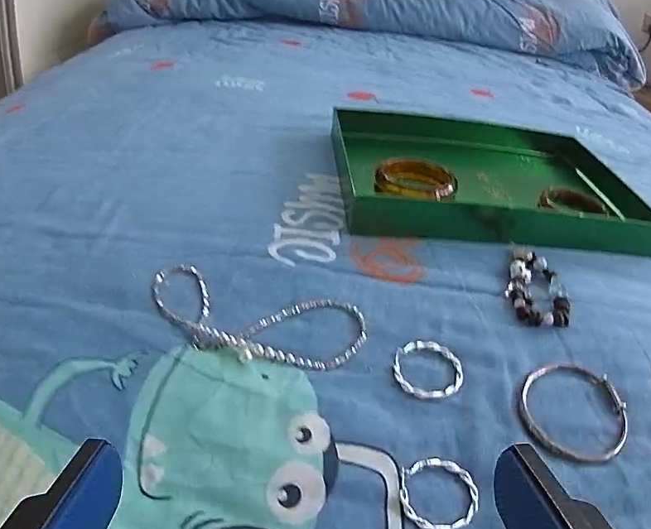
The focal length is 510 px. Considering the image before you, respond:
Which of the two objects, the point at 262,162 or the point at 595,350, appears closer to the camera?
the point at 595,350

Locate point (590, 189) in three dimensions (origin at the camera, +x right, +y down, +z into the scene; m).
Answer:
(0.300, -0.089, 0.519)

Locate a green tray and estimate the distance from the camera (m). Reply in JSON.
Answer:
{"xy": [503, 232], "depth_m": 0.389}

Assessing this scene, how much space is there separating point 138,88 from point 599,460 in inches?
29.77

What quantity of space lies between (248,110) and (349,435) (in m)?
0.48

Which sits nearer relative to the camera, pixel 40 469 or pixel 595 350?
pixel 40 469

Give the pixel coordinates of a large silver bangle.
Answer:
[574, 414]

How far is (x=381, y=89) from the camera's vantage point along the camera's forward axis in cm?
75.1

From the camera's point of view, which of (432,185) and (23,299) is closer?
(23,299)

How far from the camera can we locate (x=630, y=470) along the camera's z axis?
0.23 metres

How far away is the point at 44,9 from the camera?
126.0 centimetres

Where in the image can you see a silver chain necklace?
(263, 331)

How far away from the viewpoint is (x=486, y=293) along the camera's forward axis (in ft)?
1.12

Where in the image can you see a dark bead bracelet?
(537, 290)

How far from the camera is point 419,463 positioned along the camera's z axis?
23.5 cm

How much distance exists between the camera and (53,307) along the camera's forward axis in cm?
30.5

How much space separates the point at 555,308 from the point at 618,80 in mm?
1325

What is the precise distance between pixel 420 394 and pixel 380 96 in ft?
1.79

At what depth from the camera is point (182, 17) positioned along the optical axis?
1.26m

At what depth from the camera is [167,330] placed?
29.6 centimetres

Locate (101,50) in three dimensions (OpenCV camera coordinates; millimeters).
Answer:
(-515, -509, 1037)
